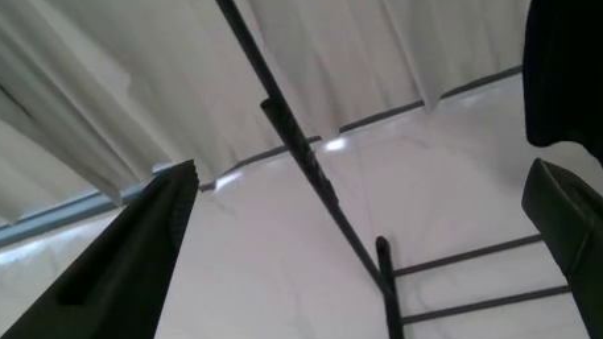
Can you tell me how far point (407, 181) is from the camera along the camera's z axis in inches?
56.17

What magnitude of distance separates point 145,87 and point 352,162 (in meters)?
0.764

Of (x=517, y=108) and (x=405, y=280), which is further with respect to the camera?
(x=517, y=108)

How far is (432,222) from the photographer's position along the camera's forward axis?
1291 mm

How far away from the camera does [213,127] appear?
169.1 cm

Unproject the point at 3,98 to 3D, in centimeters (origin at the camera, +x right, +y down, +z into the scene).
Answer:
(-95.7, -22.8, 143.9)

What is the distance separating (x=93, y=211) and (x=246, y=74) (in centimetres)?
96.9

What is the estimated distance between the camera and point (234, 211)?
65.05 inches

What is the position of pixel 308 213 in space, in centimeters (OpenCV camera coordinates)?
(2.7, 15.5, 151.1)

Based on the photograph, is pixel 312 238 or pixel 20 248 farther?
pixel 20 248

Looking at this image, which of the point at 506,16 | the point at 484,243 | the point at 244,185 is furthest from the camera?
the point at 244,185

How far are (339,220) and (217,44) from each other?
844mm

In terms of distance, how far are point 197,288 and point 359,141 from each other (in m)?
0.788

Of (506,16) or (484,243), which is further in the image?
(506,16)

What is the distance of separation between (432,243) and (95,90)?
4.026ft

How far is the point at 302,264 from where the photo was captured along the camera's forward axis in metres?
1.377

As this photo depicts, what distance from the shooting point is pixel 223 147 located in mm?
1743

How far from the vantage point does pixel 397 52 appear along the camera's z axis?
4.920 ft

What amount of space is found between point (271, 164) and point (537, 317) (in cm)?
109.0

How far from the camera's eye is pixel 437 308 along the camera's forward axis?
110.9cm

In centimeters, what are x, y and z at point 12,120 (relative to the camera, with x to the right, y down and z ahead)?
(-94.6, -15.9, 146.4)

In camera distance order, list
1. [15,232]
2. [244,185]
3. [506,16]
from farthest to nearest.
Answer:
[15,232], [244,185], [506,16]

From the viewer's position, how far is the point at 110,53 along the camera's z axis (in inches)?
54.57
